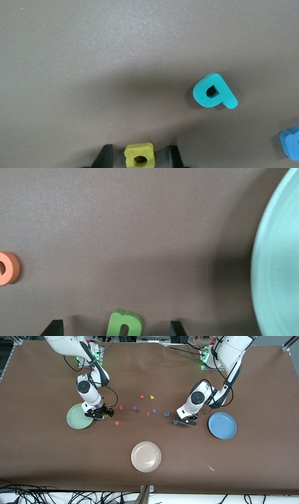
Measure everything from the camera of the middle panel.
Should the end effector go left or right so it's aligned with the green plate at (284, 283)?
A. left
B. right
B. right
